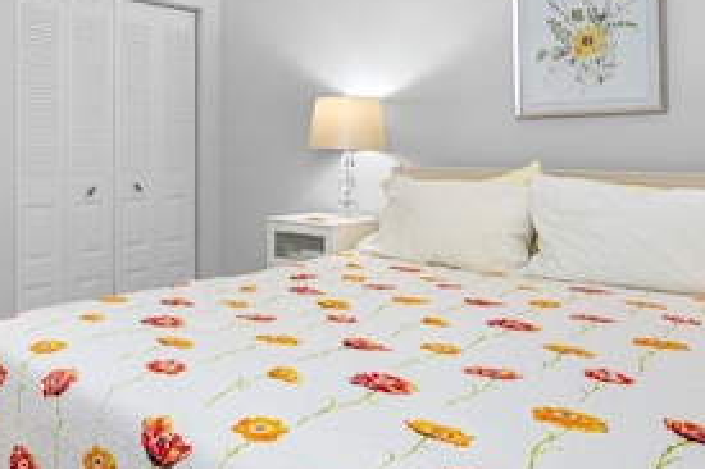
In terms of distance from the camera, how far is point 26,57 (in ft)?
10.6

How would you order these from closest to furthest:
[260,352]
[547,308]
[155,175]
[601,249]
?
1. [260,352]
2. [547,308]
3. [601,249]
4. [155,175]

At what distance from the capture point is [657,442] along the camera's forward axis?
47.1 inches

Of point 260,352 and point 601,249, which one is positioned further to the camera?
point 601,249

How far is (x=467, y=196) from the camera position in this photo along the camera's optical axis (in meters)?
2.83

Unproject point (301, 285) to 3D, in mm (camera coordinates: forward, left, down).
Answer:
(2312, 185, 163)

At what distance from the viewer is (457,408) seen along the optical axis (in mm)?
1283

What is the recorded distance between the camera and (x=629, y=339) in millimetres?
1807

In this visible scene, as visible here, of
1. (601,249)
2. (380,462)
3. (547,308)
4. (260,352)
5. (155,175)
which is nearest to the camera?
(380,462)

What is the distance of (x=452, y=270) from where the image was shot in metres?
2.72

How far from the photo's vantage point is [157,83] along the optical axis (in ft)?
13.0

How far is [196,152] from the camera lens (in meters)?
4.23

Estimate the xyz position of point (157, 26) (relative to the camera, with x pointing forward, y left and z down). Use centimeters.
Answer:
(392, 117, -125)

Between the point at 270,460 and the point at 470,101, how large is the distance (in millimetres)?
2560

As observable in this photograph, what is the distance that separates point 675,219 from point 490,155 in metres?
1.02

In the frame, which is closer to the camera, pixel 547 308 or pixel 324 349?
pixel 324 349

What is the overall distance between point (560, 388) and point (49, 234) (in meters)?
2.85

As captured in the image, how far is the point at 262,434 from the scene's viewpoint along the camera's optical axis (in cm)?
115

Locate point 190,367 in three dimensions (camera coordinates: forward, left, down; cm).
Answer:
(141, 34, 27)

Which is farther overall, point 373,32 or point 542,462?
point 373,32

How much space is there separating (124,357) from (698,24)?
97.8 inches

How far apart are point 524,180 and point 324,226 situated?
0.93 meters

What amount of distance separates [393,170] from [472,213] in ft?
2.99
